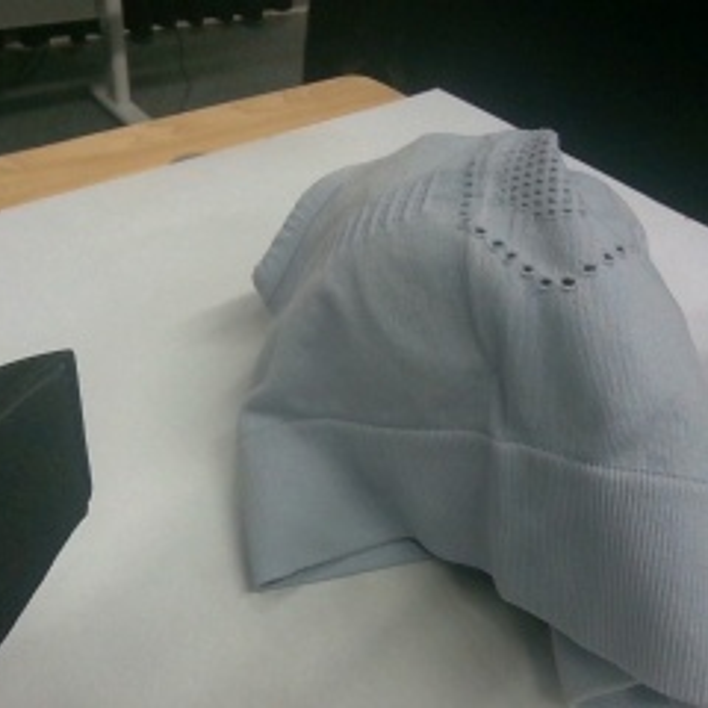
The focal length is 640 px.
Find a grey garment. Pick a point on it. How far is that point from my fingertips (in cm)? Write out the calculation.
Where the fingertips would meet: at (397, 398), depth ~ 11.4 cm
Grey garment: at (473, 426), depth ~ 21.1 cm
Forward = object depth - fingertip depth = 21.1 - 11.4 = 9.7 cm
Right of the fingertips ~ 3.3 cm
Down from the fingertips ~ 1.6 cm
Straight-line distance = sqrt(forward**2 + right**2 + down**2) = sqrt(9.7**2 + 3.3**2 + 1.6**2) = 10.4 cm
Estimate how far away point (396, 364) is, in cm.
21.5
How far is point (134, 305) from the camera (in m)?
0.33
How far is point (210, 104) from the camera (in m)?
1.90
